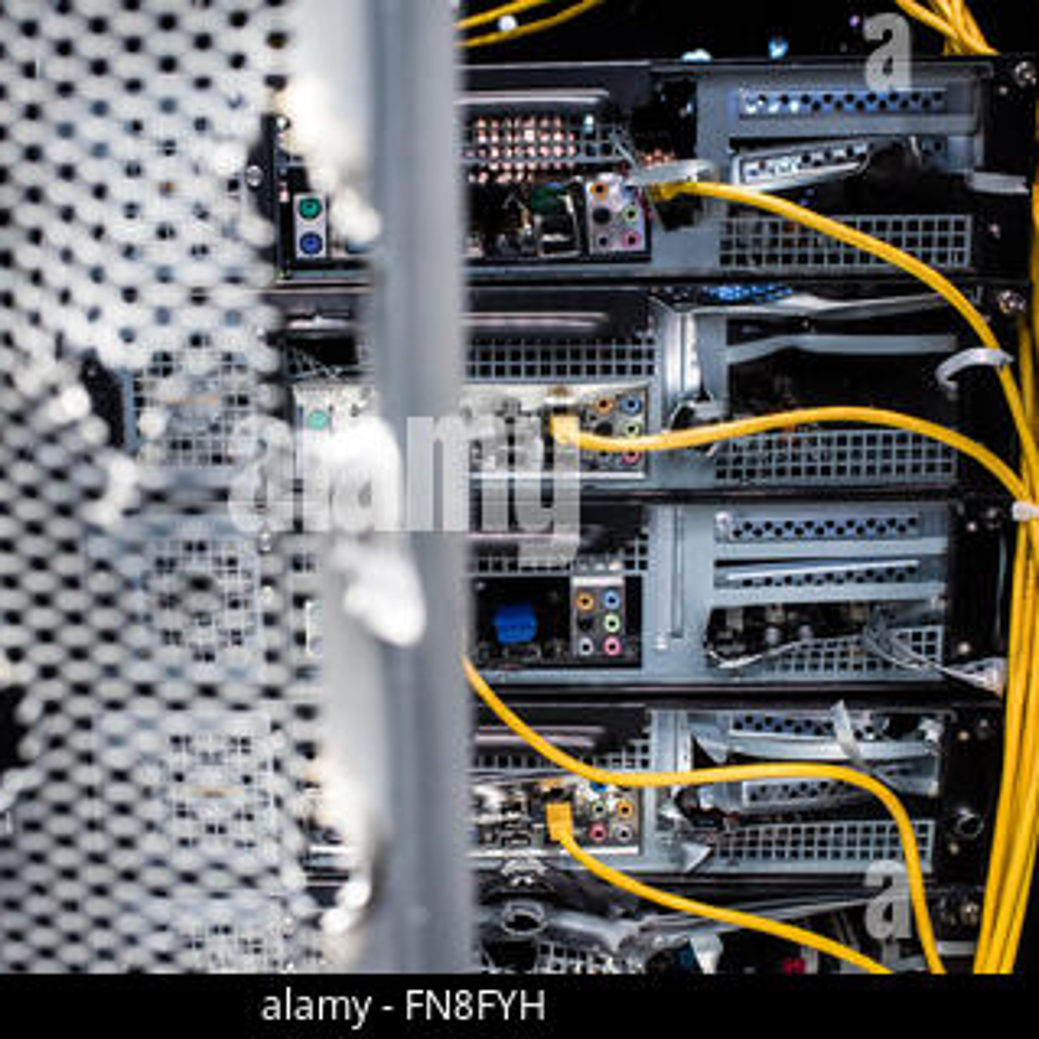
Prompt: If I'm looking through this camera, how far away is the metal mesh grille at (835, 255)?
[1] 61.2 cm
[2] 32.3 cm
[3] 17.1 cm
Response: [1] 61.2 cm

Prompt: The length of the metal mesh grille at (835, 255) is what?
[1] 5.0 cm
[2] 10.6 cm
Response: [2] 10.6 cm

